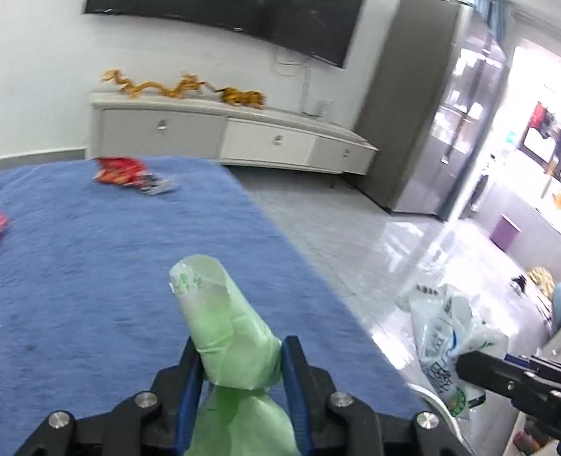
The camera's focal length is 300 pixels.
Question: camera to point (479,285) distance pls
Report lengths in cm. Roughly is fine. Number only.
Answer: 170

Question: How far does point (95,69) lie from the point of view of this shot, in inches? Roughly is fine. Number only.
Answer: 42

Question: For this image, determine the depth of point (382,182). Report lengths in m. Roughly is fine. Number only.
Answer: 2.05

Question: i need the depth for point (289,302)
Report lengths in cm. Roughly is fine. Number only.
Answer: 26

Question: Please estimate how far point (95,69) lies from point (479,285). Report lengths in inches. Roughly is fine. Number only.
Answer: 103

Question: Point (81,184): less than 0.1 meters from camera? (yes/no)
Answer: No

